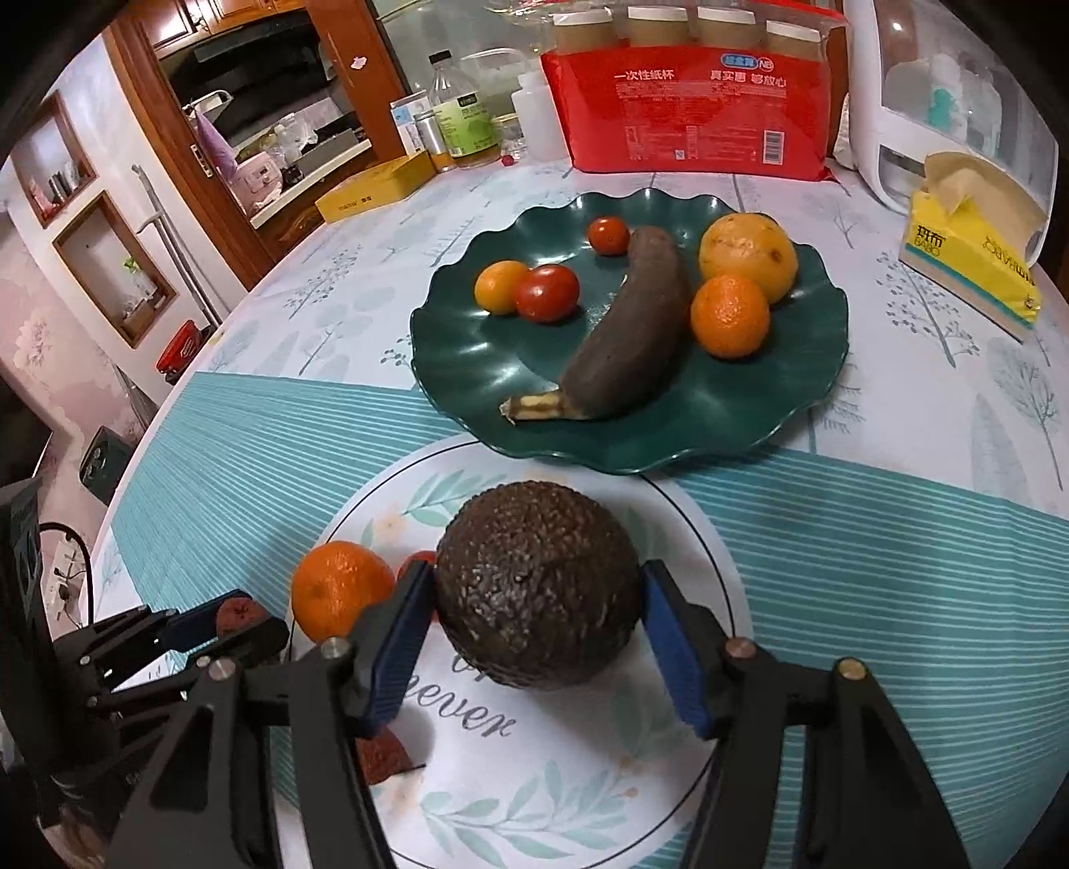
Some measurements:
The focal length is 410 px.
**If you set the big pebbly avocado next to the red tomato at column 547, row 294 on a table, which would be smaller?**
the red tomato

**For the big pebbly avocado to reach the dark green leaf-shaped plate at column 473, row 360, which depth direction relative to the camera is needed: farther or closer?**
farther

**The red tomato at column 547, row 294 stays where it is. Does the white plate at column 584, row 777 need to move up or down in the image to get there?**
up

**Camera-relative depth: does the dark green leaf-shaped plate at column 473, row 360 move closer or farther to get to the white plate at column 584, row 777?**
closer

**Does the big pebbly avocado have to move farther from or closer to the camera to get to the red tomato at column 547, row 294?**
farther

